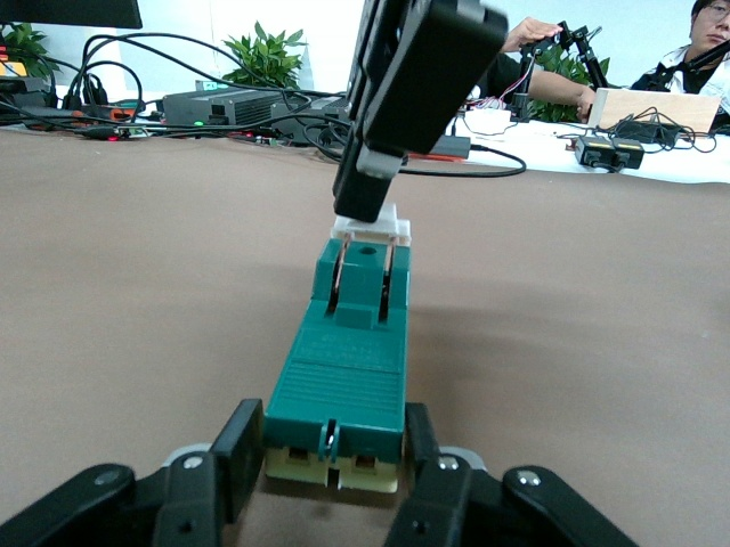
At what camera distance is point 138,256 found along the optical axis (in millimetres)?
294

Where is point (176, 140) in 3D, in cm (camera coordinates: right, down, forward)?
(-27.6, -19.8, 63.2)

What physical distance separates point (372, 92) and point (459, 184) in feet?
1.128

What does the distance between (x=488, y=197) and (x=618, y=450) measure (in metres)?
0.336

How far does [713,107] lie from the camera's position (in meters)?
1.013

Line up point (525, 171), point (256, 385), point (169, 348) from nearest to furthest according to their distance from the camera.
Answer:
point (256, 385)
point (169, 348)
point (525, 171)

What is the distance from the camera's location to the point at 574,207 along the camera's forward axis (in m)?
0.449

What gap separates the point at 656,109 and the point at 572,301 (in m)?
1.027

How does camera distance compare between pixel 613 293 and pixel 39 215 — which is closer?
pixel 613 293

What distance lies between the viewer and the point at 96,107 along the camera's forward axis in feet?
2.327

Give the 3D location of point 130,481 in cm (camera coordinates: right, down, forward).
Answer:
(-5.8, 5.0, 10.7)

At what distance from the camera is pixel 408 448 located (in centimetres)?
14.0

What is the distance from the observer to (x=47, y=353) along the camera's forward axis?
0.200 meters

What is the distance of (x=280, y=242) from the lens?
0.329 m

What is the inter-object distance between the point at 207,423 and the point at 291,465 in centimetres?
4.7

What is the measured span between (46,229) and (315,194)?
0.736 feet

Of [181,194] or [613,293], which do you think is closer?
[613,293]

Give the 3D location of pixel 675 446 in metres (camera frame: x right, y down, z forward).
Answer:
(0.120, 0.066, 0.172)

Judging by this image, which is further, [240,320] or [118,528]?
[240,320]

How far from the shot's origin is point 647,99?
103.5 cm

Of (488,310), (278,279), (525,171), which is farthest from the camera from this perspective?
(525,171)

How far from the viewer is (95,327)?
0.721 feet

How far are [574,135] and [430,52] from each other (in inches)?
37.83
